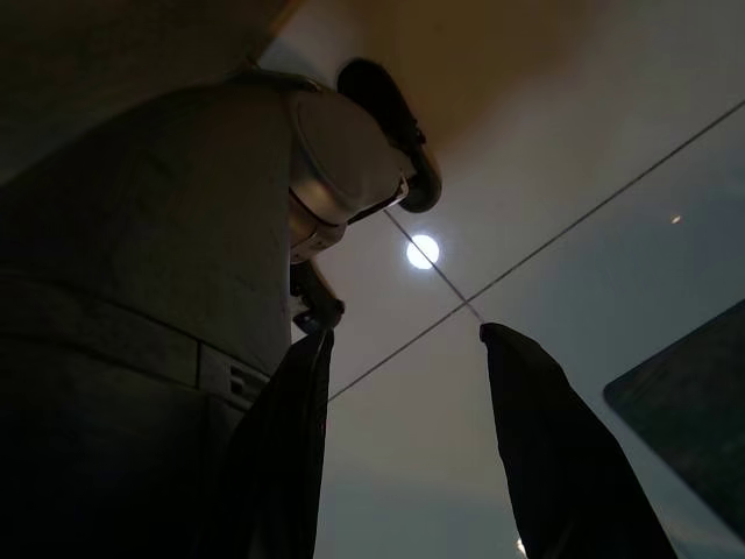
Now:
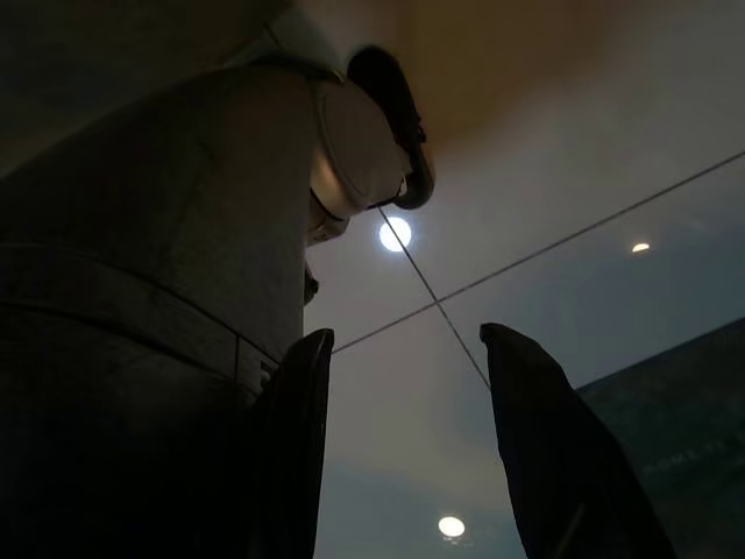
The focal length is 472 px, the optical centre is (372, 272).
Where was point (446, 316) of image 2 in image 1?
[478, 315]
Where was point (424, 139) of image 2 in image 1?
[423, 140]
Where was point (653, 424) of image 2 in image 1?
[722, 399]
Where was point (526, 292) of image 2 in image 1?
[555, 278]
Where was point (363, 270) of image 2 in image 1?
[387, 282]
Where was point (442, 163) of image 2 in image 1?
[446, 162]
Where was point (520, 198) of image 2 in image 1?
[531, 182]
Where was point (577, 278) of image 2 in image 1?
[607, 255]
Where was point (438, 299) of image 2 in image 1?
[466, 299]
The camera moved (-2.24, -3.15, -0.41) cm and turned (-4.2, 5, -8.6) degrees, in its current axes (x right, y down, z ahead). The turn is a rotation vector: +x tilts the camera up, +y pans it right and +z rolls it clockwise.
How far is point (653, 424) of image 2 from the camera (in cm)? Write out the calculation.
Same point in image 1: (722, 399)
Lens distortion: small
With the camera's turn undone = (722, 399) rotated by (4.2, -5, 8.6) degrees = (638, 401)
Parallax in y = 401 − 424 = -23 px
Pixels from centre = 401 − 272 = 129 px
Depth = (focal length × move down − pixels from centre × move ahead) / parallax = (472 × (-3.15) − 129 × (-0.41)) / (-23) = (-1486.8 − (-52.89)) / (-23) = -1433.91 / (-23) = 62.3 cm
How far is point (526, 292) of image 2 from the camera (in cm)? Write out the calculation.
Same point in image 1: (555, 278)
Lens distortion: small
With the camera's turn undone = (555, 278) rotated by (4.2, -5, 8.6) degrees = (509, 267)
Parallax in y = 267 − 292 = -25 px
Pixels from centre = 267 − 272 = -5 px
Depth = (focal length × move down − pixels from centre × move ahead) / parallax = (472 × (-3.15) − (-5) × (-0.41)) / (-25) = (-1486.8 − 2.05) / (-25) = -1488.85 / (-25) = 59.6 cm
